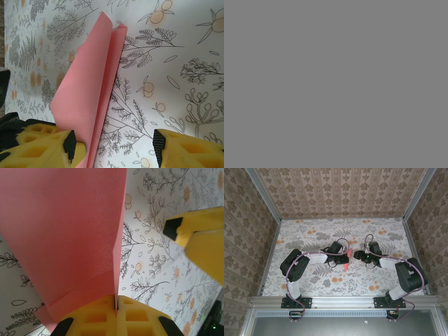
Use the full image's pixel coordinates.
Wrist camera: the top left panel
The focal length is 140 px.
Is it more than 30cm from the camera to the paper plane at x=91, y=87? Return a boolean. false
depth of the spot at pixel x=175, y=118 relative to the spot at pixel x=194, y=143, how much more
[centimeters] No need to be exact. 4cm
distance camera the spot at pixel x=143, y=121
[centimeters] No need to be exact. 13cm
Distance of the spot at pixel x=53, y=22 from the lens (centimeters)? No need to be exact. 25cm
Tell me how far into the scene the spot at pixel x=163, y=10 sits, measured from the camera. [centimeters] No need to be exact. 11cm
